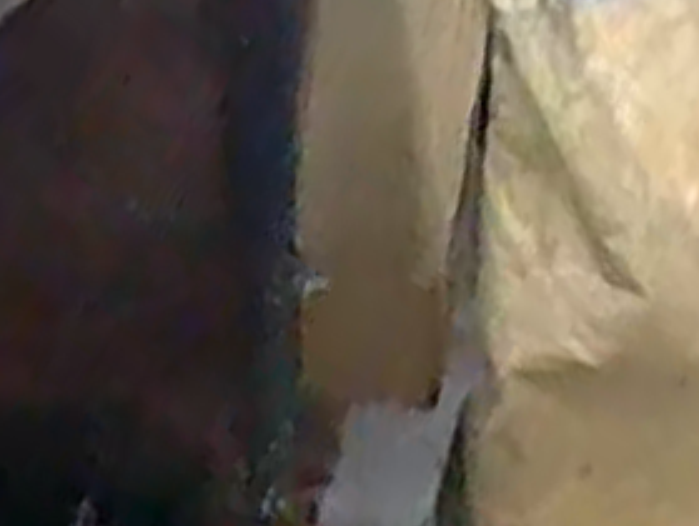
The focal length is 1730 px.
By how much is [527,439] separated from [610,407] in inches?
2.75

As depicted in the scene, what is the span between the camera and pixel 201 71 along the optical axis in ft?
3.699

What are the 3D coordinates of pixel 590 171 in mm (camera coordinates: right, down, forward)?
(152, -58, 1104)

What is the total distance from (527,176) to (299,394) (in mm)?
250

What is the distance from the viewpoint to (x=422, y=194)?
1.148m

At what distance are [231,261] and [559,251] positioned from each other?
229 millimetres

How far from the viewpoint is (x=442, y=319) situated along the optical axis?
1.203 metres

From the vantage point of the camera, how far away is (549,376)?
1.173 meters

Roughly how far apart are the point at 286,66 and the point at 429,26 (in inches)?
3.87

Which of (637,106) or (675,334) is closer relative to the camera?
(675,334)

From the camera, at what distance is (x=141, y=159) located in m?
1.173

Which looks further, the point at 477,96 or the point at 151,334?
the point at 151,334

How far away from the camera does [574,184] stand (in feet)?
3.666

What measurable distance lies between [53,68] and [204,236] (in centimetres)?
15.7

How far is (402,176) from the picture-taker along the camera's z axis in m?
1.143

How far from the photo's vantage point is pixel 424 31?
1081 mm

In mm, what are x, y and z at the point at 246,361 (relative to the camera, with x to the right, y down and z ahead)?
(-74, 71, 1246)

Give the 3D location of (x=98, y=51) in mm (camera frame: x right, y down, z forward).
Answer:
(-165, -139, 1132)

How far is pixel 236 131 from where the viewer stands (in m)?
1.152

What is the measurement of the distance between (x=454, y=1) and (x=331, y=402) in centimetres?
33.1
